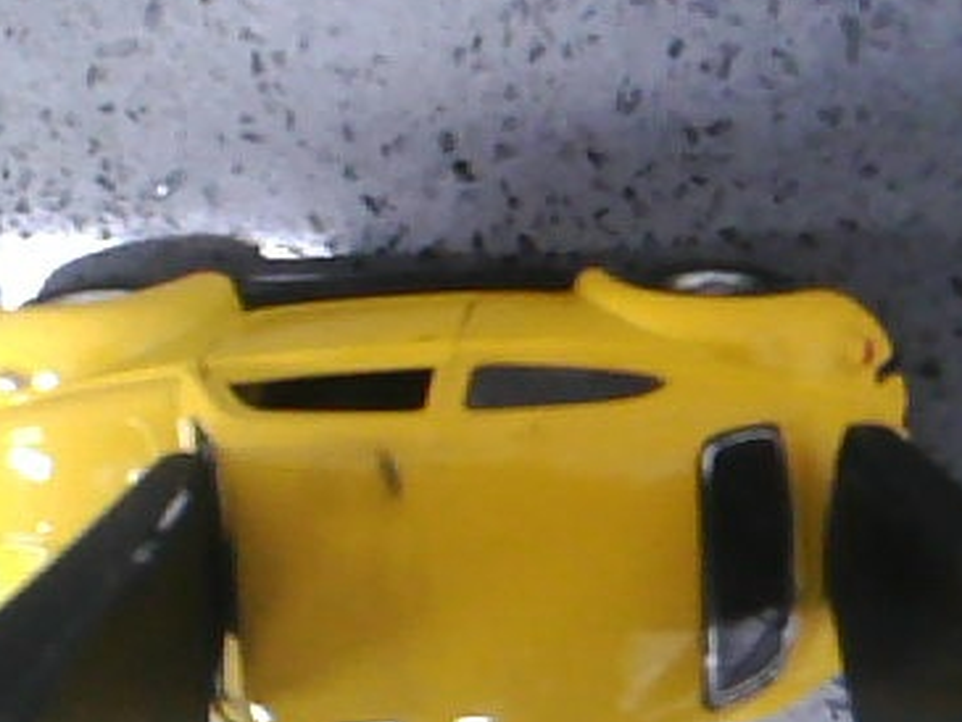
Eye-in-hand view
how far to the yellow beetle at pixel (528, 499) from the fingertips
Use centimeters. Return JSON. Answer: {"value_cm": 0.9}
